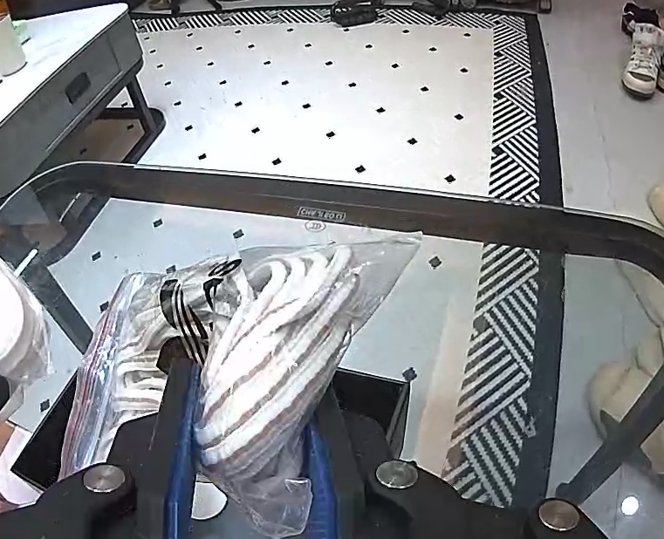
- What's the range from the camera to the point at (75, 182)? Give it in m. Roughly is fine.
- 0.54 meters
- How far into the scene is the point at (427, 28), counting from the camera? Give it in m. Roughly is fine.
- 1.56 meters
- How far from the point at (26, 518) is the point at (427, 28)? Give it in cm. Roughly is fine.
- 173 centimeters
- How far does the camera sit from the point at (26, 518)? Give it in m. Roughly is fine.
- 0.07 meters
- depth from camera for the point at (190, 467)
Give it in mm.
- 89 millimeters
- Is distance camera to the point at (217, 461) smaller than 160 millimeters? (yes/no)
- Yes
